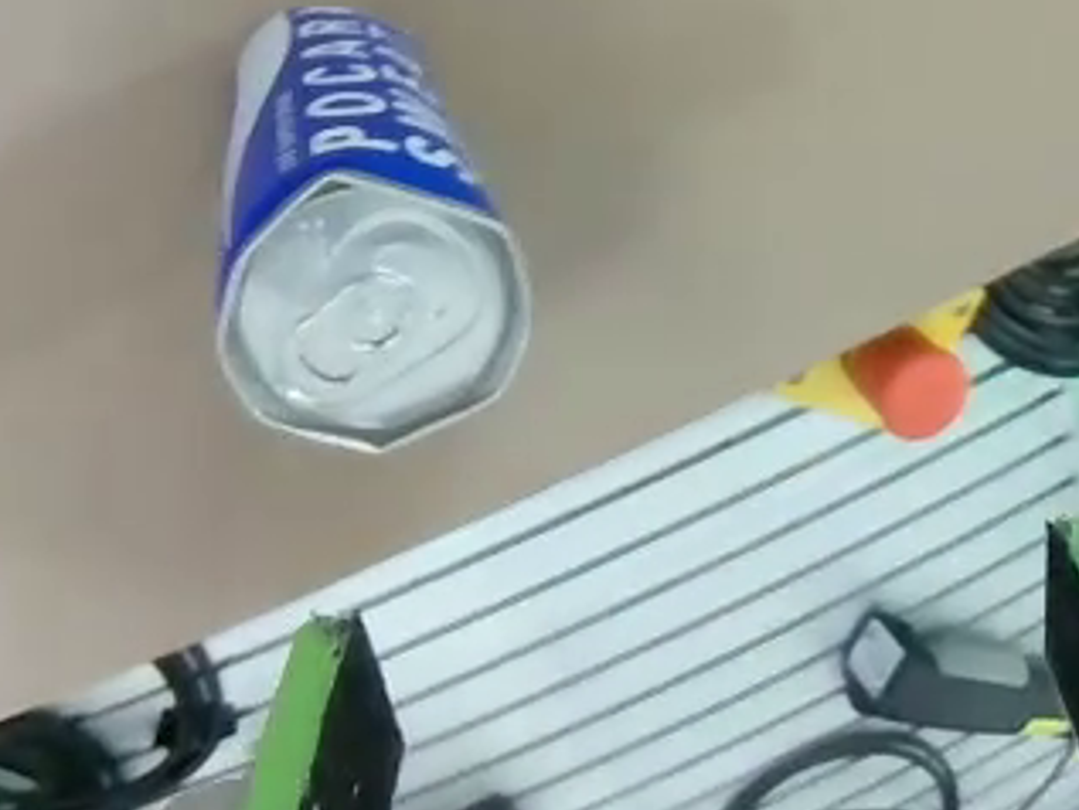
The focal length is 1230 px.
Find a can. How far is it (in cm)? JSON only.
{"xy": [372, 280], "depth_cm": 20.4}
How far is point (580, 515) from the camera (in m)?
0.543
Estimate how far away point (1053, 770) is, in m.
0.726
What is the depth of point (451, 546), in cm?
52.6
